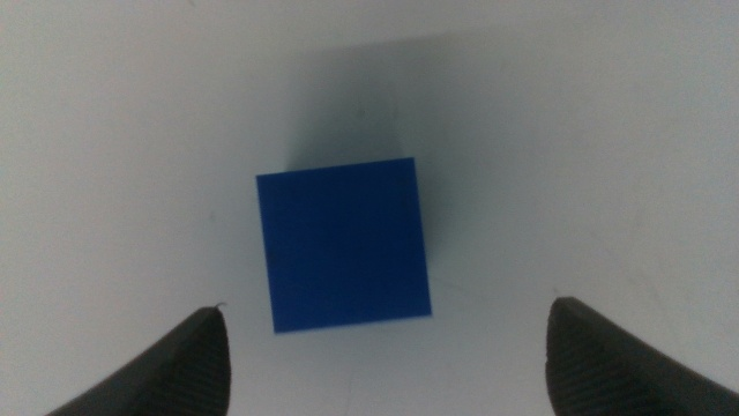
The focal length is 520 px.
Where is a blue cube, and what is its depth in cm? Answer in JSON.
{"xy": [342, 209], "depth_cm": 16.4}
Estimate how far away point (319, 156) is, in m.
0.216
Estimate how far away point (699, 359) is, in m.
0.219
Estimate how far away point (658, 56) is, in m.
0.214
